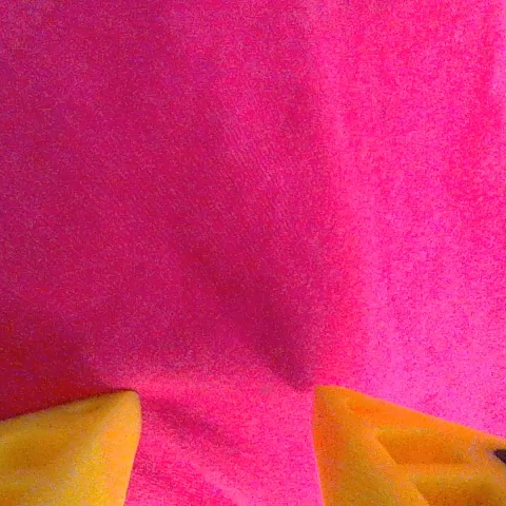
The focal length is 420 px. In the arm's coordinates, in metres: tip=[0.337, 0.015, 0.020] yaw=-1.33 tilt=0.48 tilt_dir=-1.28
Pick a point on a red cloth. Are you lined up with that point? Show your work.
Red cloth: at (215, 208)
Spot straight below the gripper: (217, 404)
Error right in the picture ~ 0.002 m
Error up in the picture ~ 0.046 m
Picture right, in the arm's axes = (cos(yaw), sin(yaw)) = (cos(-1.33), sin(-1.33)) = (0.238, -0.971)
Picture up, in the arm's axes = (-sin(yaw), cos(yaw)) = (0.971, 0.238)
Move = error right * picture right + error up * picture up = 0.002 * (0.238, -0.971) + 0.046 * (0.971, 0.238) = (0.045, 0.009) m
Target = tip + move = (0.337, 0.015) + (0.045, 0.009) = (0.382, 0.024) m
Length of the move = sqrt(0.045**2 + 0.009**2) = 0.046 m
Lined up (within 0.02 m)? 0.046 >= 0.02, so no
